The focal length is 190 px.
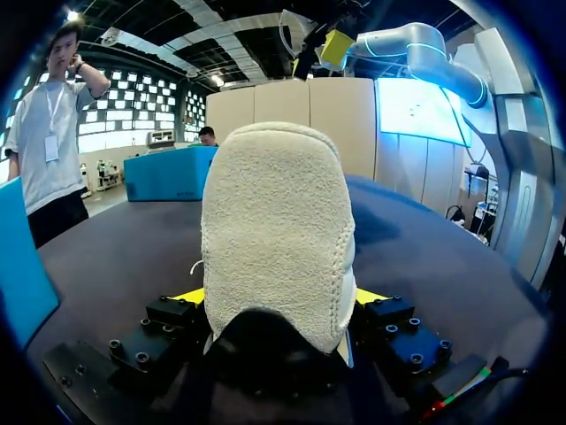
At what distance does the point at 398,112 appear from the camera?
1.462 m

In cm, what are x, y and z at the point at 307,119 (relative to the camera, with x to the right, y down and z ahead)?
(31.6, -118.4, 205.8)

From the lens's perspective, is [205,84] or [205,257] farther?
[205,84]

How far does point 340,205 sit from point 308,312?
0.160ft

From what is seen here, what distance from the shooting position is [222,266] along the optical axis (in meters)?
0.079

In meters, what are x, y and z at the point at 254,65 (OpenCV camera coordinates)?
(-0.790, -4.404, 4.071)

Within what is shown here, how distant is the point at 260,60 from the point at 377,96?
451.3 centimetres

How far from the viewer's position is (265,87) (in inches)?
81.32

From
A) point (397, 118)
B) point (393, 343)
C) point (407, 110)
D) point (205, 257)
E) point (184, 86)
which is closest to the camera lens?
point (393, 343)

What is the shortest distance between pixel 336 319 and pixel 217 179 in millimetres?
84

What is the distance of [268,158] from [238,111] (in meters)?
2.722

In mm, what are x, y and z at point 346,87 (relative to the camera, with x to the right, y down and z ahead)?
(779, -1558, 1757)

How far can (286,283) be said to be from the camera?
75 mm

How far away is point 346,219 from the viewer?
80 mm

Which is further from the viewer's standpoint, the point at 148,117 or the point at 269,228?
the point at 148,117

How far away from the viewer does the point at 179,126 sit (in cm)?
525.0

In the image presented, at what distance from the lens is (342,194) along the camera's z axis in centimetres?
8.0

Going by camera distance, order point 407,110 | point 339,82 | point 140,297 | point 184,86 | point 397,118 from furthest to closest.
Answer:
point 184,86 > point 339,82 > point 397,118 > point 407,110 > point 140,297

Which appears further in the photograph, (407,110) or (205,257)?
(407,110)

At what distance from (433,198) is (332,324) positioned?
283.0 cm

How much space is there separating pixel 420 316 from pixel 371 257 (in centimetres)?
10.4

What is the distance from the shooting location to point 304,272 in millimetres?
76

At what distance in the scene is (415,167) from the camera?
6.240ft
